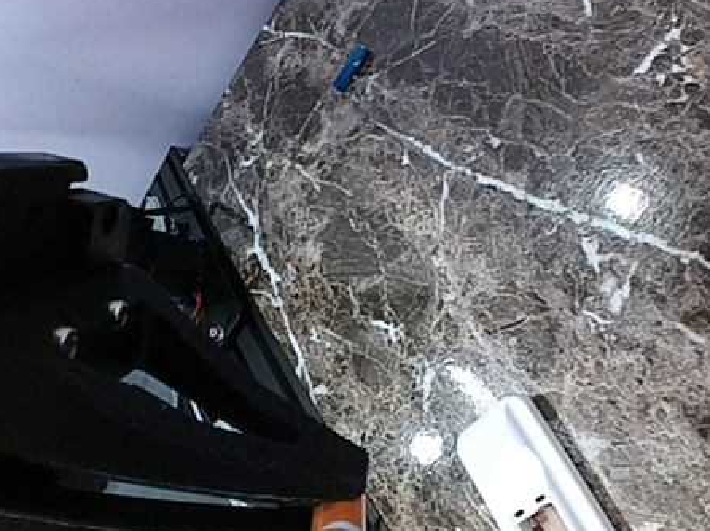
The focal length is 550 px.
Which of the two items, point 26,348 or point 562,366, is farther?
point 562,366

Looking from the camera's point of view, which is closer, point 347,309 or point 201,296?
point 347,309

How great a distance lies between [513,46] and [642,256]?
16.4cm

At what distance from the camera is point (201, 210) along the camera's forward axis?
0.560m

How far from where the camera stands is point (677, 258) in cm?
23.2

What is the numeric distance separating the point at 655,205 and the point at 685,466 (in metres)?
0.127

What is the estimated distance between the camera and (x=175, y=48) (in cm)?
57.5

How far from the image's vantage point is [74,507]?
8.5 cm

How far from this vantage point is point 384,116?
1.303ft

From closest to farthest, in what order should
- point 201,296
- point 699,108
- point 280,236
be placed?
1. point 699,108
2. point 280,236
3. point 201,296

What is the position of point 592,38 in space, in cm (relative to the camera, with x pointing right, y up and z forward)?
(14.2, 13.5, 28.6)

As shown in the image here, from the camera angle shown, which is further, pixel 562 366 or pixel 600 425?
pixel 562 366

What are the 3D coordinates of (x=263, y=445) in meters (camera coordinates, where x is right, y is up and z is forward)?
(-0.017, -0.033, 0.095)

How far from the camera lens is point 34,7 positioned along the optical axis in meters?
0.471

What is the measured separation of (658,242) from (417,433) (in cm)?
17.5

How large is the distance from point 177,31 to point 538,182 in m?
0.460

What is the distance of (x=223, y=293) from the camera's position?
1.578ft

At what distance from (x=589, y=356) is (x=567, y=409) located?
0.029 m

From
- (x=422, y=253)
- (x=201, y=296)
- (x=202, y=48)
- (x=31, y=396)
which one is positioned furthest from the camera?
(x=202, y=48)

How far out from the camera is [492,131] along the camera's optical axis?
0.326 meters

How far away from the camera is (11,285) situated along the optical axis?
9.8 cm

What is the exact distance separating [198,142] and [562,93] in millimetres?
439

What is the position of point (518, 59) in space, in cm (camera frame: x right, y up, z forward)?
(10.5, 13.2, 32.3)
